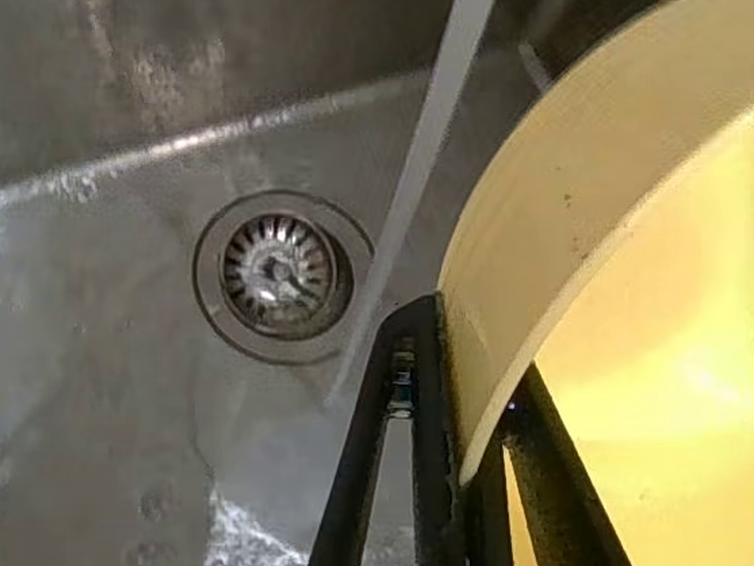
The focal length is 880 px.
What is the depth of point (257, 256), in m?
0.557
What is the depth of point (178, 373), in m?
0.528
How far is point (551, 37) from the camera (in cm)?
60.3
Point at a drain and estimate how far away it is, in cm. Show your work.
Position in the image: (284, 252)
Endpoints: (249, 353), (304, 193)
Size in pixels = sqrt((304 - 249)**2 + (353 - 193)**2) = 169 px
True size ~ 11.3 cm
Distance from the camera = focal length * true size / size in pixels = 880 * 11.3 / 169 = 58.8 cm
